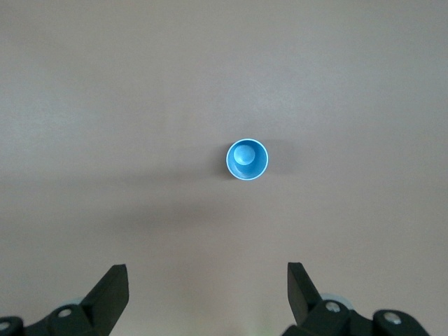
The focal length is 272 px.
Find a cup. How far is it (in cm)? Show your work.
Position in the image: (246, 159)
Edges: (225, 159), (267, 159)
Apparent span = 267 - 225 = 42 px
Real span ≈ 8.9 cm
Distance = focal length × real span / apparent span = 272 × 8.9 / 42 = 57.6 cm
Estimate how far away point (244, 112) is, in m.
0.597
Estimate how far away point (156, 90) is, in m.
0.594
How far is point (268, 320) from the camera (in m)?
0.674
